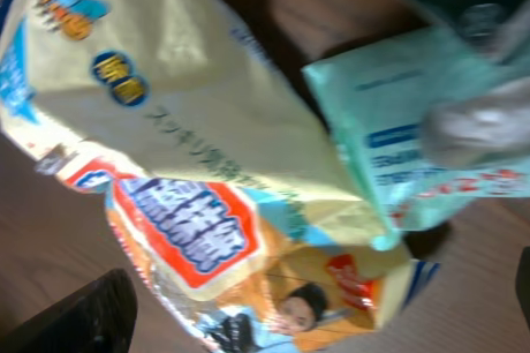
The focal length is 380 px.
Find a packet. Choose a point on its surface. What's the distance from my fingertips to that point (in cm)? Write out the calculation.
Where the fingertips would meet: at (313, 291), depth: about 9.5 cm
Packet: at (131, 85), depth: about 11.8 cm
Forward = object depth - fingertip depth = 11.8 - 9.5 = 2.3 cm
Right of the fingertips: about -5.8 cm
Down from the fingertips: about -5.6 cm
Distance = sqrt(forward^2 + right^2 + down^2) = sqrt(2.3^2 + (-5.8)^2 + (-5.6)^2) = 8.4 cm
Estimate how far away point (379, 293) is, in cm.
14.7
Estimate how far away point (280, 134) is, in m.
0.139
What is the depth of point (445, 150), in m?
0.109
